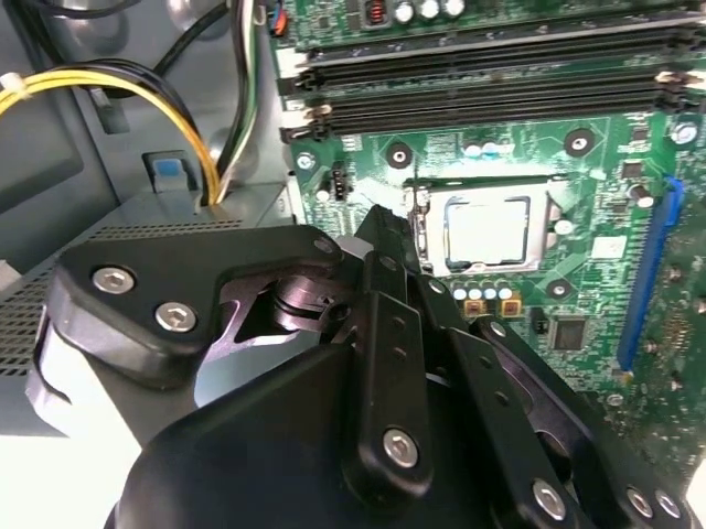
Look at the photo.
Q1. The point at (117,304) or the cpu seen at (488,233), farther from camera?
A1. cpu seen at (488,233)

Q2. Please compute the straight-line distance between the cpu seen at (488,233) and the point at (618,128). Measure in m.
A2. 0.068

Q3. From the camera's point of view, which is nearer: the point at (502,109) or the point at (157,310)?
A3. point at (157,310)

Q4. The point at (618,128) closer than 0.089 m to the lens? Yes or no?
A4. No

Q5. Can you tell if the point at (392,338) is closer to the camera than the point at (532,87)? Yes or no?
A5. Yes

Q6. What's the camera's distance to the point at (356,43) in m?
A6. 0.174

